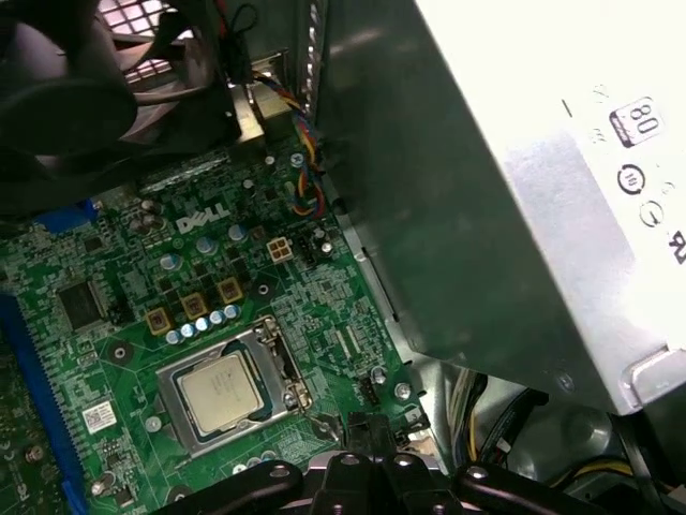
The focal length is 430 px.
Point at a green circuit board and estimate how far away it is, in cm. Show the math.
Location: (91, 284)
Opposite edges: (53, 387), (359, 270)
Size in pixels = √((359 − 53)² + (387 − 270)²) = 328 px
Actual size ≈ 15.8 cm
Distance from the camera = focal length × actual size / size in pixels = 430 × 15.8 / 328 = 20.7 cm
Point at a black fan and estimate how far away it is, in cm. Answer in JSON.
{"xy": [79, 134], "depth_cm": 12.5}
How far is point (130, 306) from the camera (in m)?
0.207
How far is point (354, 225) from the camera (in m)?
0.232
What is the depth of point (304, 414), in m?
0.210
